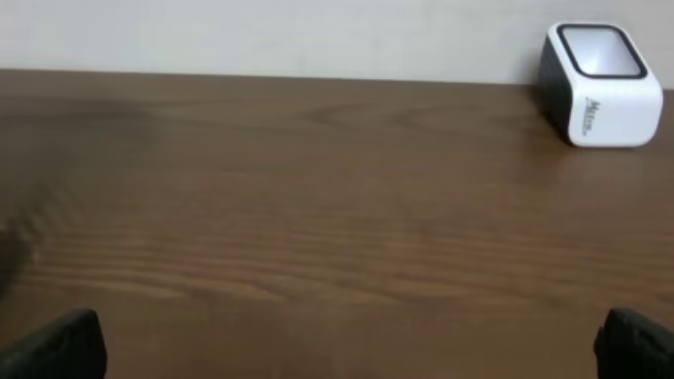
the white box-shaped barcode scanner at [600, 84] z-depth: 0.454 m
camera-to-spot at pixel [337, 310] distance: 0.320 m
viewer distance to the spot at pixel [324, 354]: 0.294 m
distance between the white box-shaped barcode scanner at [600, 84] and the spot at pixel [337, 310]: 0.320 m
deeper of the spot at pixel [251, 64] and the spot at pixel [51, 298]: The spot at pixel [251, 64]
